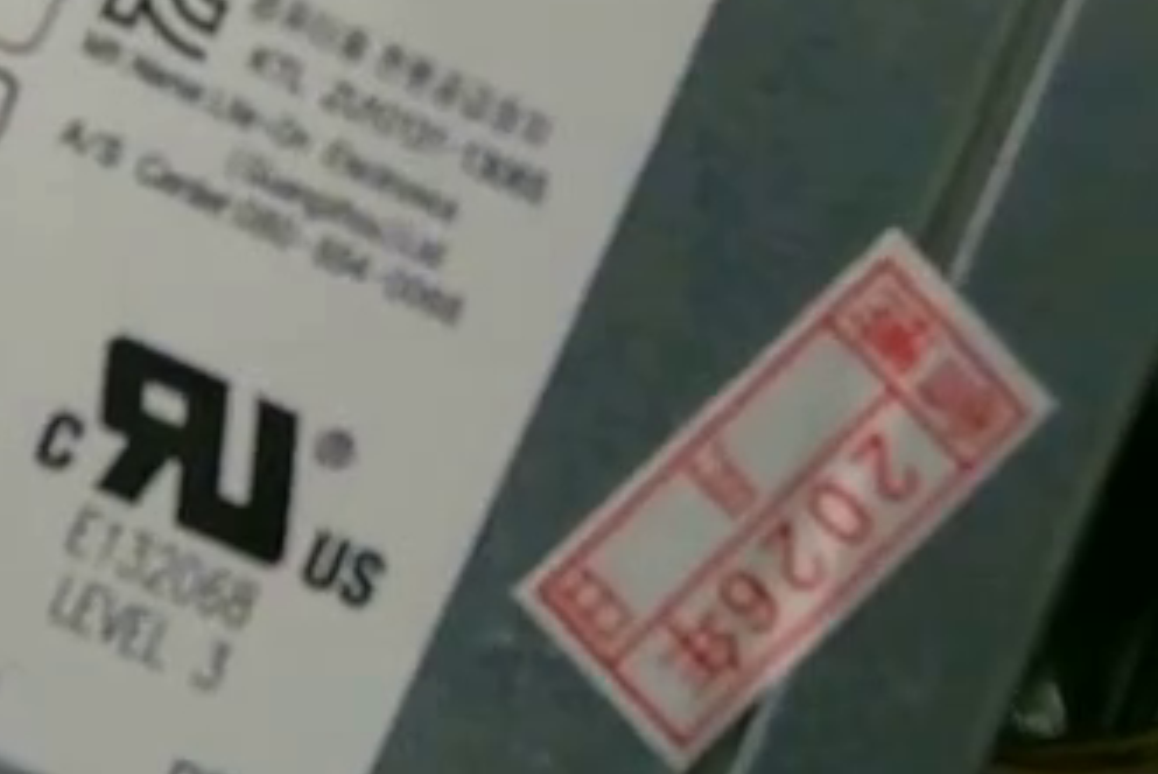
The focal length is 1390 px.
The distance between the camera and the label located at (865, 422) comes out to 39 millimetres.
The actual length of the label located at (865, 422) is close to 15 millimetres.
